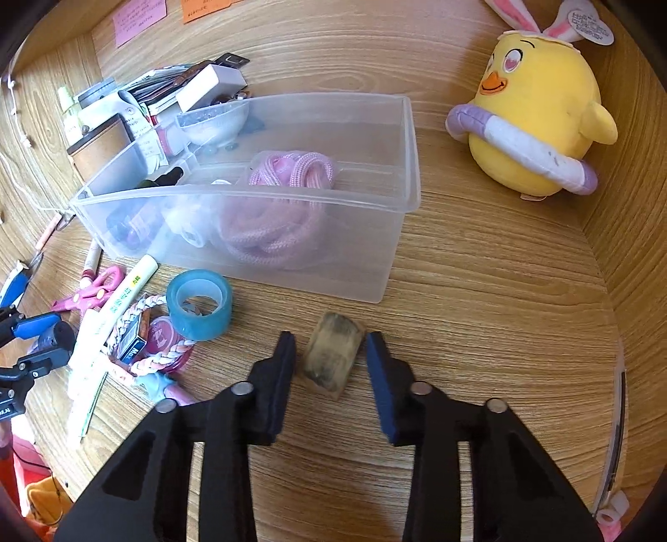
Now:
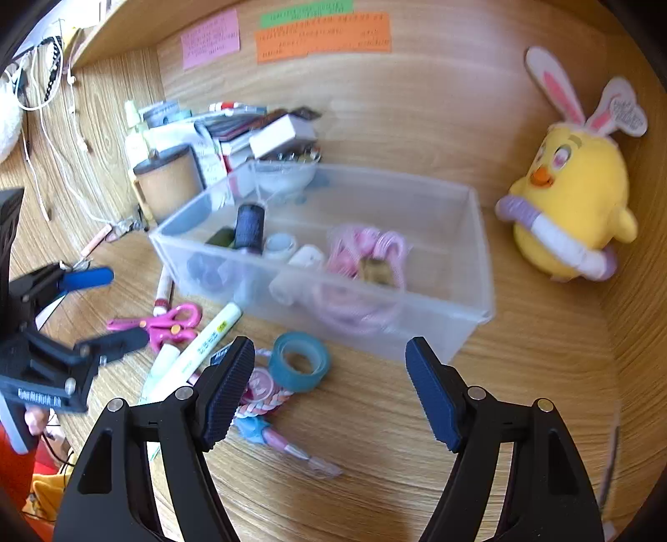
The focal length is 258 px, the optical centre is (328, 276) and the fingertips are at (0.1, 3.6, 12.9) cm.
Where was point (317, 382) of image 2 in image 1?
[224, 327]
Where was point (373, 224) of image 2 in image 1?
[299, 150]
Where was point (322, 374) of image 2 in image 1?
[224, 314]
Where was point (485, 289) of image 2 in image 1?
[410, 173]
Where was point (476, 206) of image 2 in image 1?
[409, 108]
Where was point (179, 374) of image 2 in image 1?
[93, 337]
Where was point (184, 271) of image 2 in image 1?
[109, 235]
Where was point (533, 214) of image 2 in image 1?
[485, 116]
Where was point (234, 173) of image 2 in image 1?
[164, 131]
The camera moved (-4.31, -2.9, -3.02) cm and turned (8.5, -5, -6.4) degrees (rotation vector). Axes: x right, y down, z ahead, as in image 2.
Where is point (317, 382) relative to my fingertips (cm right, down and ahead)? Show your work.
Match in image 1: (224, 327)
Lens distortion: too large to triangulate
Estimated depth ≈ 15.7 cm
Right of the camera ≈ -0.7 cm
Down from the camera ≈ 6.9 cm
Offset = (right, down, depth) - fingertips = (-0.7, 6.9, 15.7) - (0.1, 3.6, 12.9) = (-0.8, 3.3, 2.8) cm
If I closed now, would that point be between the fingertips? no
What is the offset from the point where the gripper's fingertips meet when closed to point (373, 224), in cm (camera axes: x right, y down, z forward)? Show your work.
Match in image 1: (299, 150)
Lens distortion: small
Corrected for the turn = (299, 150) rotated by (-8.5, 5, 6.4) degrees = (334, 194)
Disparity in x = 334 - 373 = -39 px
Pixels from centre = 334 - 328 = 6 px
Depth = (focal length * move right - pixels from centre * move ahead) / disparity = (258 * (-4.31) - 6 * (-3.02)) / (-39) = (-1111.98 - (-18.12)) / (-39) = -1093.86 / (-39) = 28.0 cm
Right of the camera ≈ 5.0 cm
Down from the camera ≈ -5.8 cm
Offset = (right, down, depth) - fingertips = (5.0, -5.8, 28.0) - (0.1, 3.6, 12.9) = (4.9, -9.4, 15.1) cm
If I closed now, would that point be between the fingertips? no
